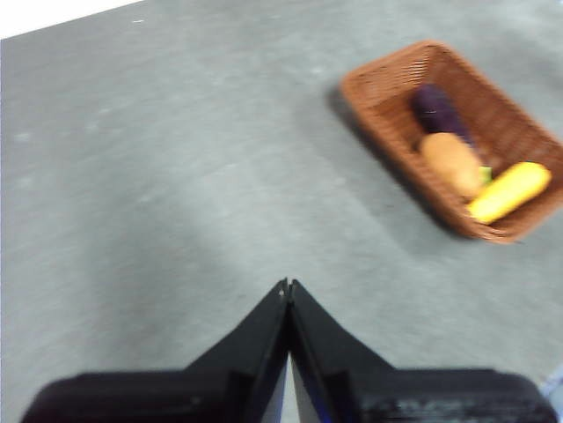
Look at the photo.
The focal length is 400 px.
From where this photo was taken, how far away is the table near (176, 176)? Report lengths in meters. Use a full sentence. In this image, the depth of the table near (176, 176) is roughly 0.501 meters.
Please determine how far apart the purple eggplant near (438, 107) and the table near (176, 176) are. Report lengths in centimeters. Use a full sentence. Going straight from the purple eggplant near (438, 107) to the table near (176, 176) covers 36.4 centimeters.
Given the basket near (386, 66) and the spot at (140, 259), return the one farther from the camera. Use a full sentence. Checking the basket near (386, 66) against the spot at (140, 259), the farther from the camera turns out to be the basket near (386, 66).
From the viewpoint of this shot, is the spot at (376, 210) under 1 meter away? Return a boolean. true
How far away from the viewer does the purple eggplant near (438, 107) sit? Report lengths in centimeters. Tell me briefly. The depth of the purple eggplant near (438, 107) is 55.2 centimeters.
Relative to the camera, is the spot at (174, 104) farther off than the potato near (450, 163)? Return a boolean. true
